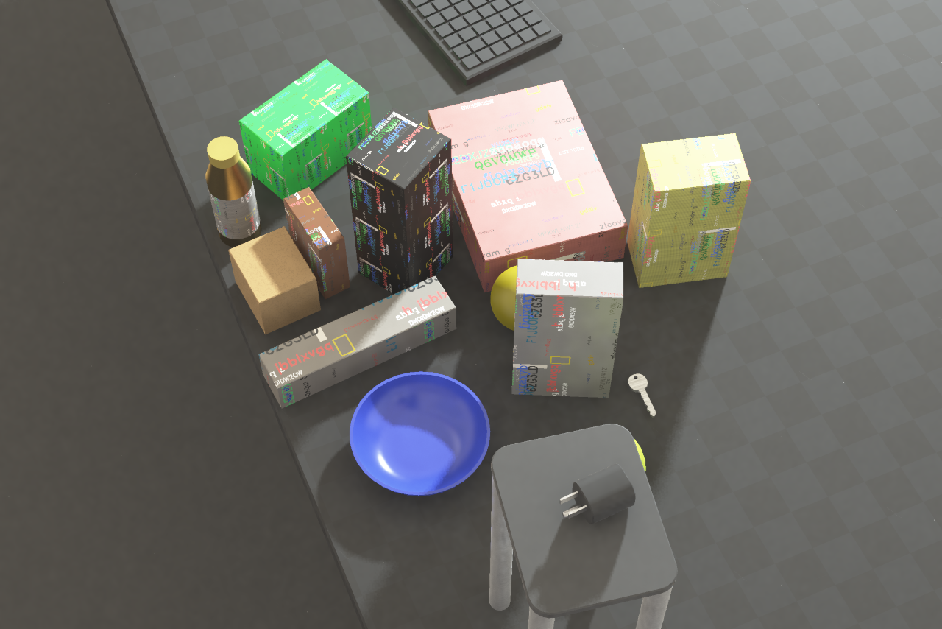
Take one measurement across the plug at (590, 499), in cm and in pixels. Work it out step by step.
True size ≈ 5.5 cm
Opposite edges: (562, 512), (630, 481)
Apparent size = sqrt((630 - 562)^2 + (512 - 481)^2) = 75 px
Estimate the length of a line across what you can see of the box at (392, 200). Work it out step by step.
True size ≈ 10.0 cm
Opposite edges: (351, 201), (452, 199)
Apparent size = sqrt((452 - 351)^2 + (201 - 199)^2) = 101 px
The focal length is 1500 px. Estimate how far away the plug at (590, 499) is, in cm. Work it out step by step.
Depth = focal length * true size / apparent size = 1500 * 5.5 / 75 = 110.0 cm
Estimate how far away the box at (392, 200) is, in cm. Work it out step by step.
Depth = focal length * true size / apparent size = 1500 * 10.0 / 101 = 148.5 cm
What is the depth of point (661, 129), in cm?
165.2
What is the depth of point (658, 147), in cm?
143.3
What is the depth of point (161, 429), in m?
2.170
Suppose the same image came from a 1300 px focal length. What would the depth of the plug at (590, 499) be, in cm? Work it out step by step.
Depth = focal length * true size / apparent size = 1300 * 5.5 / 75 = 95.3 cm
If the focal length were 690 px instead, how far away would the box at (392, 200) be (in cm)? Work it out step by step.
Depth = focal length * true size / apparent size = 690 * 10.0 / 101 = 68.3 cm
